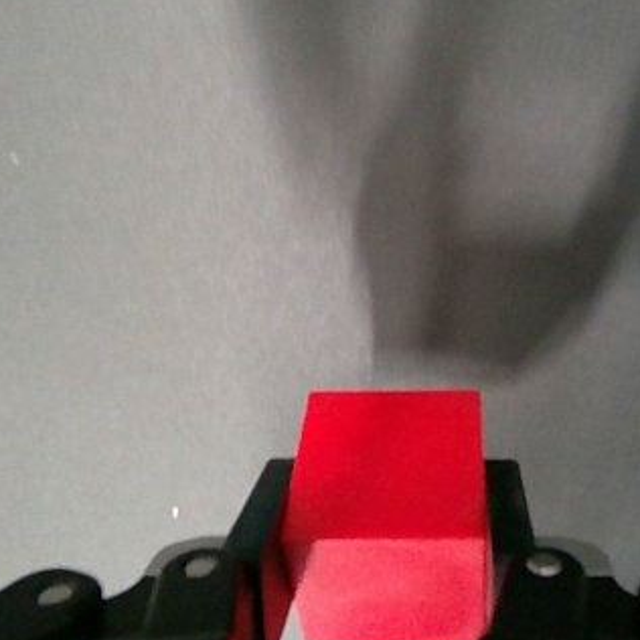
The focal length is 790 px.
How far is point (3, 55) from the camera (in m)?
0.151
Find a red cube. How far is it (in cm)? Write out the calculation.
Position in the image: (387, 509)
Edges: (282, 519), (489, 519)
Size in the image = 489 − 282 = 207 px
Real size ≈ 3.5 cm
Depth = focal length × real size ÷ size in the image = 790 × 3.5 ÷ 207 = 13.4 cm
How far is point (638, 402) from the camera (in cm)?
19.1
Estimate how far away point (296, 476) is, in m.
0.138
